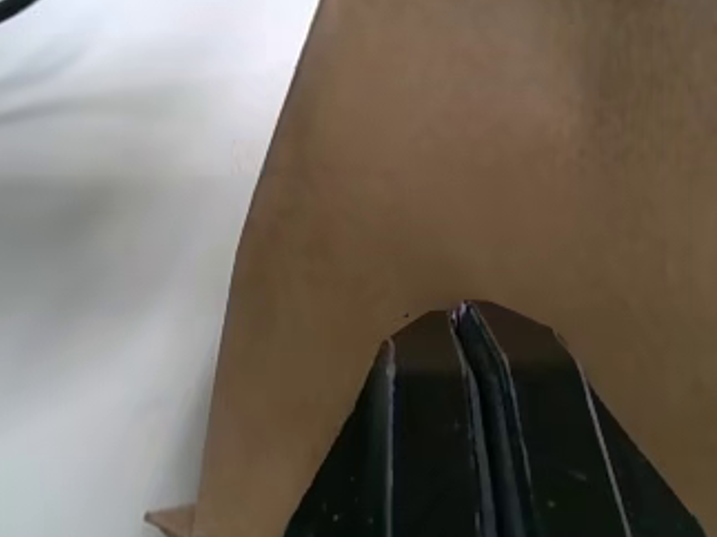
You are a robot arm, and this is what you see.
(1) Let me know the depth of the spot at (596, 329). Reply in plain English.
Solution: Looking through the camera, the spot at (596, 329) is about 9.5cm away.
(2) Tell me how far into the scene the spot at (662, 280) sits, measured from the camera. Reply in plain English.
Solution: From the lens, the spot at (662, 280) is about 9.2cm away.
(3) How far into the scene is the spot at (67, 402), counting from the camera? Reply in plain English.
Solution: In this image, the depth of the spot at (67, 402) is roughly 19.1cm.
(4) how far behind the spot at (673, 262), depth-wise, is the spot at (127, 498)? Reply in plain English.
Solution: The depth of the spot at (127, 498) exceeds that of the spot at (673, 262) by 8.0cm.
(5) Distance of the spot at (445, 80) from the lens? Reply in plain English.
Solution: The distance from the camera to the spot at (445, 80) comes out to 10.0cm.
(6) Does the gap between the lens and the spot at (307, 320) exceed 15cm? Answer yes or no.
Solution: No.
